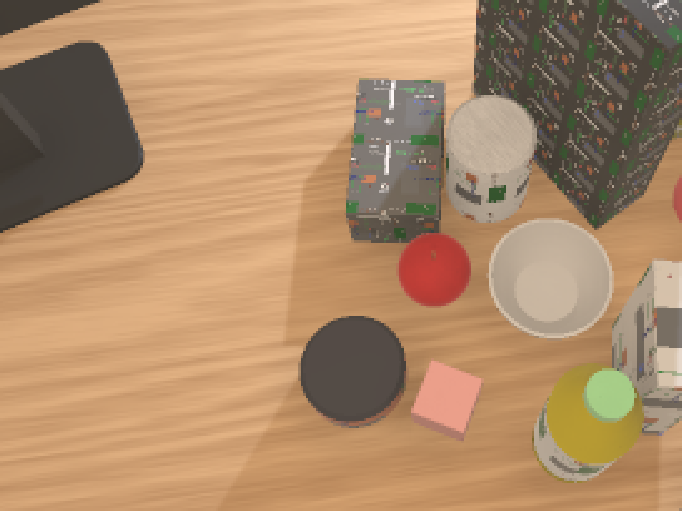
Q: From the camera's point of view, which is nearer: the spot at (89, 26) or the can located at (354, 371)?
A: the can located at (354, 371)
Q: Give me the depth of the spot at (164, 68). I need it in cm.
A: 86.0 centimeters
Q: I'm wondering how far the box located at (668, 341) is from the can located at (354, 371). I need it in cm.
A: 25.5 centimeters
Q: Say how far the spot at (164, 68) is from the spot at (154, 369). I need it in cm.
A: 30.1 centimeters
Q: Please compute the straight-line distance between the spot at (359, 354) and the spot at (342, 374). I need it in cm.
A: 2.1 centimeters
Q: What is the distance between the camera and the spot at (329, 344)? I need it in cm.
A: 70.4 centimeters
